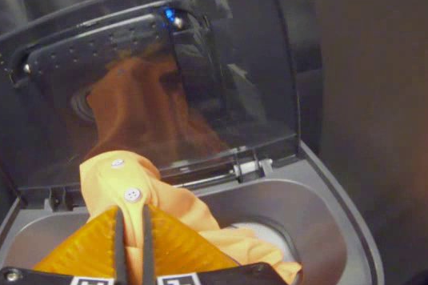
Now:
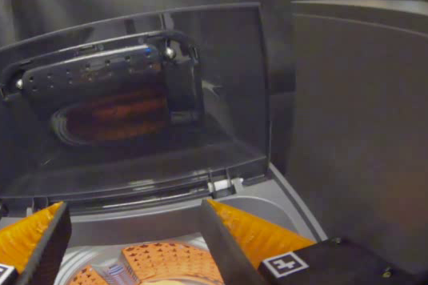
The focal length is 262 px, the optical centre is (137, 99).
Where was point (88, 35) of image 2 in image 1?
[92, 12]
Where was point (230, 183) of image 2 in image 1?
[257, 165]
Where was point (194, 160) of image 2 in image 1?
[219, 141]
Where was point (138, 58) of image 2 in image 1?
[142, 29]
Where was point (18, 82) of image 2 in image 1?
[26, 66]
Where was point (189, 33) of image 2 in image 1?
[197, 1]
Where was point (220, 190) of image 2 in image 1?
[247, 173]
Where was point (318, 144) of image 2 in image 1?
[350, 117]
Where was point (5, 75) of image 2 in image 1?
[14, 60]
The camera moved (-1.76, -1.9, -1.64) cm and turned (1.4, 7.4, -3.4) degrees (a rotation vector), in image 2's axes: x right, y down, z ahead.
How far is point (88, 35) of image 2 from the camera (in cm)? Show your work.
Same point in image 1: (92, 12)
Lens distortion: too large to triangulate
Depth ~ 22.9 cm
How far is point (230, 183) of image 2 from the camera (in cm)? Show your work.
Same point in image 1: (257, 165)
Lens distortion: too large to triangulate
Depth ~ 27.5 cm
